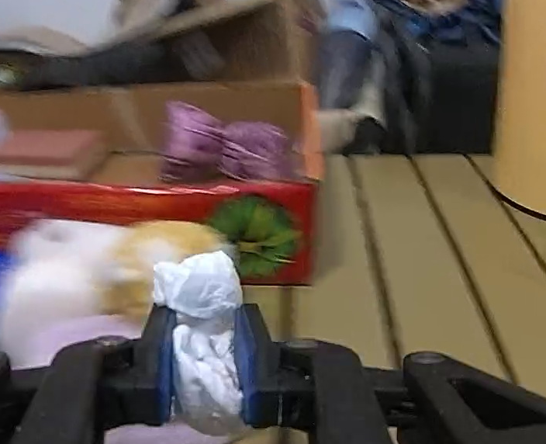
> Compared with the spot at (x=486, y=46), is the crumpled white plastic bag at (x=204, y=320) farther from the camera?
no
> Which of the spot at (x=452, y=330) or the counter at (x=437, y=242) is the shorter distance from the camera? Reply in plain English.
The spot at (x=452, y=330) is the nearer one.
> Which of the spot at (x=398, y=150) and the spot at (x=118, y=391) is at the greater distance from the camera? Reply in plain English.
Farther: the spot at (x=398, y=150)
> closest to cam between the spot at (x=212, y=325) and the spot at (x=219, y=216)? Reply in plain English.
The spot at (x=212, y=325) is closer.
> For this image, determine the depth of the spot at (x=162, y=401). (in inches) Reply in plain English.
3.8 inches or so.
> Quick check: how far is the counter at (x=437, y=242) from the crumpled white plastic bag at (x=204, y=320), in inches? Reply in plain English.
Roughly 11.7 inches in a straight line.
